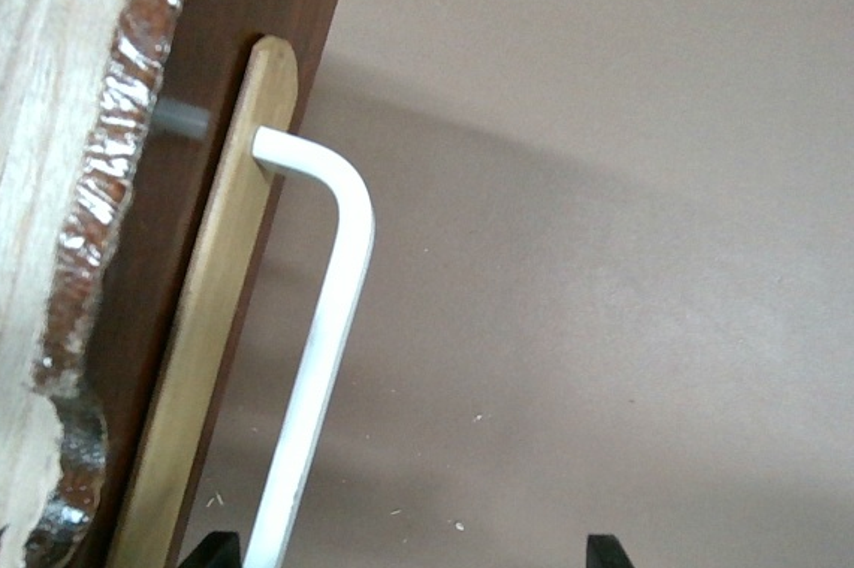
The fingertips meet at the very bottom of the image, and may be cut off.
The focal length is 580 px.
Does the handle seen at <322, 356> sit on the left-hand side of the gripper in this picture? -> yes
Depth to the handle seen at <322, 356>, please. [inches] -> 5.4 inches
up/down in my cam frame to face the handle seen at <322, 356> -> up
